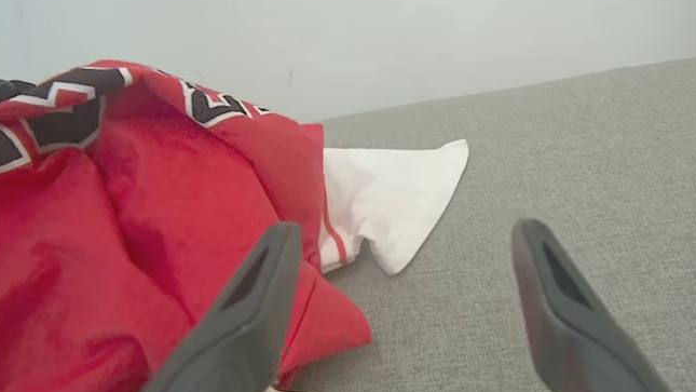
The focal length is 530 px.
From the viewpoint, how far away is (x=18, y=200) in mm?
224

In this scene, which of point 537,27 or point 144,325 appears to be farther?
point 537,27

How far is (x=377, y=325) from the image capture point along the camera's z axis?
9.60 inches

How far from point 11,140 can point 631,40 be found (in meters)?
0.605

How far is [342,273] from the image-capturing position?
0.922ft

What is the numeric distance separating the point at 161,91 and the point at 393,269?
130mm

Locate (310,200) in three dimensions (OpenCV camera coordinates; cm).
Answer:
(-1.7, 0.2, 25.8)

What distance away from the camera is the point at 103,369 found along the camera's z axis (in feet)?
0.665

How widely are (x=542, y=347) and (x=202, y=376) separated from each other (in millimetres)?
53

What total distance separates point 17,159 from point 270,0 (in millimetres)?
429

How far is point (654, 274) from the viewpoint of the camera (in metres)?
0.226

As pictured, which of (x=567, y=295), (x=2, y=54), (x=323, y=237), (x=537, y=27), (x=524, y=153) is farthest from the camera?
(x=2, y=54)

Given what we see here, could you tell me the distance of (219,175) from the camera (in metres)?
0.225

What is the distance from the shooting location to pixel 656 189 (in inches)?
10.92

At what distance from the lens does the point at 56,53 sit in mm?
660

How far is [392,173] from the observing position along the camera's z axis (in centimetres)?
35.1

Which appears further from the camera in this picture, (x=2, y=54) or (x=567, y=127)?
(x=2, y=54)

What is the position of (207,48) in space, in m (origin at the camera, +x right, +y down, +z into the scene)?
(-0.156, -0.168, 0.639)

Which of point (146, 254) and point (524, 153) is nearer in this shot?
point (146, 254)

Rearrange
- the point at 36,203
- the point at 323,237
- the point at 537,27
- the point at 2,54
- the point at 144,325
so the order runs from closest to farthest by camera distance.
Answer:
the point at 144,325, the point at 36,203, the point at 323,237, the point at 537,27, the point at 2,54

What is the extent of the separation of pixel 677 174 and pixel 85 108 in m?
0.307

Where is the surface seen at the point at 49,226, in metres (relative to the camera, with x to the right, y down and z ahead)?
(-0.110, 0.012, 0.213)
